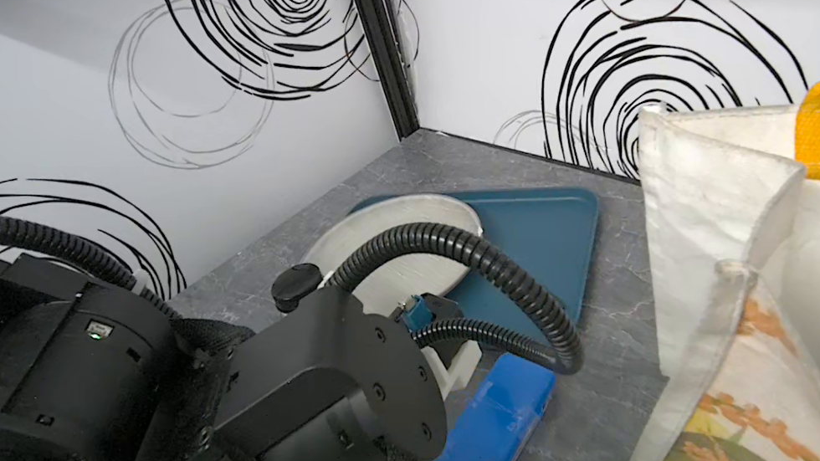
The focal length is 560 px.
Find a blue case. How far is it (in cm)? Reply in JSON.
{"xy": [504, 411], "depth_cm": 40.1}
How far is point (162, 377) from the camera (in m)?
0.211
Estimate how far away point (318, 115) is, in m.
0.827
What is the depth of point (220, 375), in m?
0.212
